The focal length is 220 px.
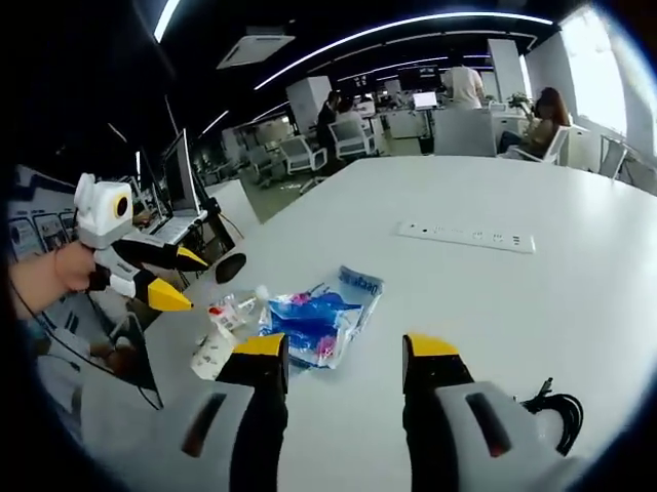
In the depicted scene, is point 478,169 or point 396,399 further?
point 478,169

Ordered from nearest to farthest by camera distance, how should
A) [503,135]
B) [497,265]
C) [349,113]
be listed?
[497,265] → [503,135] → [349,113]

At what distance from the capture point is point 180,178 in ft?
1.642

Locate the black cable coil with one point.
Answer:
[558, 408]

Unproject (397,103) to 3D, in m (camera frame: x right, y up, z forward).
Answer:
(1.424, 3.336, 4.398)

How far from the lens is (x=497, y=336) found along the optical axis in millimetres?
196

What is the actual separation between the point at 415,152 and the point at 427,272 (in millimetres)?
4027

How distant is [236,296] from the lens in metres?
0.331

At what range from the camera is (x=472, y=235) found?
14.29 inches

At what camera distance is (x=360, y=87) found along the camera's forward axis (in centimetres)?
280.5

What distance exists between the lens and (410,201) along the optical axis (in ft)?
1.777

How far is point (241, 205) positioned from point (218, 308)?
184.9cm

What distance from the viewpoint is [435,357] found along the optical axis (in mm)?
77

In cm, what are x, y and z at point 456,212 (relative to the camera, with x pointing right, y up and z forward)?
(26.8, 6.1, 44.3)

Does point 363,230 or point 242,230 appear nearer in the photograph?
point 363,230

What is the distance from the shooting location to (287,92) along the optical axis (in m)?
5.122

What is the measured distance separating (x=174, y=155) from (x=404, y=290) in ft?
2.374

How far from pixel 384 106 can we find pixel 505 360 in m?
5.701
